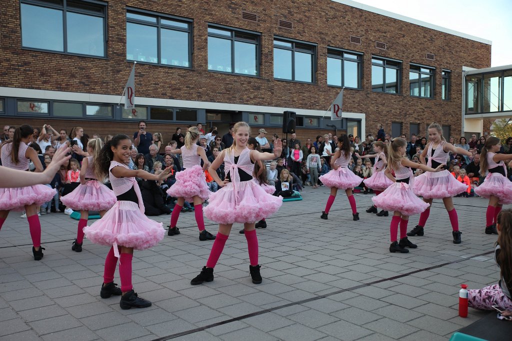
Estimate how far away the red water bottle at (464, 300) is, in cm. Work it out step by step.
Endpoints: (463, 283), (463, 317)
Physical size ≈ 33.4 cm
Size in pixels = 317 - 283 = 34 px
Focal length ≈ 440 px
Distance = focal length * physical size / size in pixels = 440 * 33.4 / 34 = 432.2 cm
